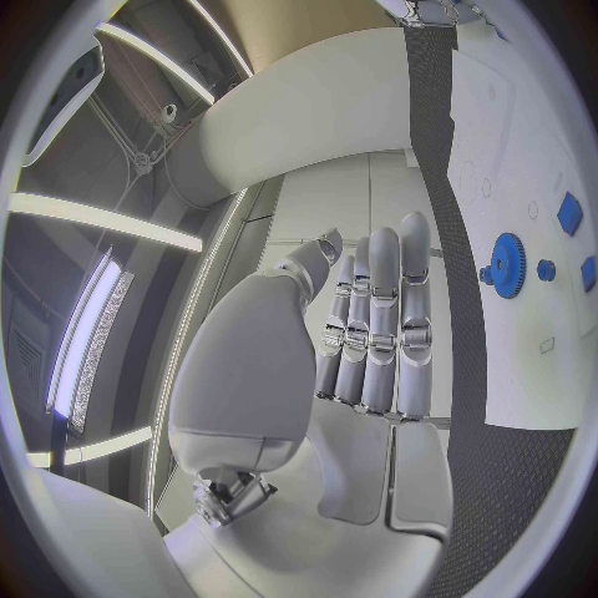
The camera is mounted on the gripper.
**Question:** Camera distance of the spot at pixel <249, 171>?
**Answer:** Roughly 4.7 ft.

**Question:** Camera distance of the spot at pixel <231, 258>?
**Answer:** Roughly 6.2 ft.

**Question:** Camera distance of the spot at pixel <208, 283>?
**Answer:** Roughly 5.4 ft.

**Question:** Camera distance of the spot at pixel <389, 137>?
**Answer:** Roughly 3.5 ft.

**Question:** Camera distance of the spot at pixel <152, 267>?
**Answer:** Roughly 4.1 ft.

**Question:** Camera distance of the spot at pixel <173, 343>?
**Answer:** Roughly 4.1 ft.

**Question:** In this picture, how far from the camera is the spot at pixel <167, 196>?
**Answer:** I'd estimate 4.4 ft.

